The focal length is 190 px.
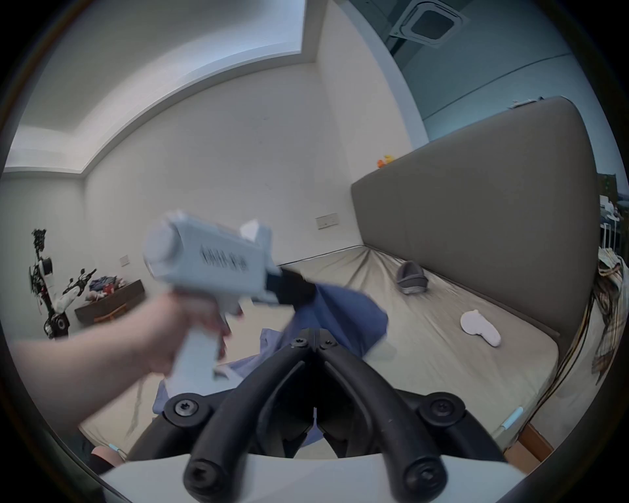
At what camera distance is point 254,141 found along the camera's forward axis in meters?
1.315

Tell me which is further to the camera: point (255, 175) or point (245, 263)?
point (255, 175)

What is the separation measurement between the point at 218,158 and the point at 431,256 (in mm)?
1646

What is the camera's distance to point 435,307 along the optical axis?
476 millimetres

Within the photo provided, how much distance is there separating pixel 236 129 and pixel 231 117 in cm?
14.6

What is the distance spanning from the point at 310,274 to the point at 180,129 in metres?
1.792

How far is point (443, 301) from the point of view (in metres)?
0.484

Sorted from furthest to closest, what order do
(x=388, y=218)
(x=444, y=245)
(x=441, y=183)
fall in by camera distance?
(x=388, y=218), (x=444, y=245), (x=441, y=183)

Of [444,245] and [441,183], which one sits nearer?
[441,183]

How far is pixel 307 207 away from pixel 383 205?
677mm

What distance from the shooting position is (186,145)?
4.060 ft

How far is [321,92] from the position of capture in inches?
49.70

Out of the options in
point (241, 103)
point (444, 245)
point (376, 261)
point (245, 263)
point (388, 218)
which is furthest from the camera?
point (241, 103)

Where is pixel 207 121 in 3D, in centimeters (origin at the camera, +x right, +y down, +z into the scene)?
(-96.5, -117.0, 122.3)

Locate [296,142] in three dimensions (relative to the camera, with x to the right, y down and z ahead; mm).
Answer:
(-148, -891, 1352)

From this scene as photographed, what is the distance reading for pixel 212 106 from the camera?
3.924 feet

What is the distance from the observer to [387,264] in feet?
3.062

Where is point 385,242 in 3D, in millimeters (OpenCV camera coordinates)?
(420, -58, 1055)

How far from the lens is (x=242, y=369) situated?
0.418m

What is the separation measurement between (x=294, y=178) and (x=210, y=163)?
2.450ft

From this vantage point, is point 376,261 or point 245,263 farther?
point 376,261

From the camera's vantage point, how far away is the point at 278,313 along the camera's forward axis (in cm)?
72.3

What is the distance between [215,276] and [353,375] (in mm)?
128
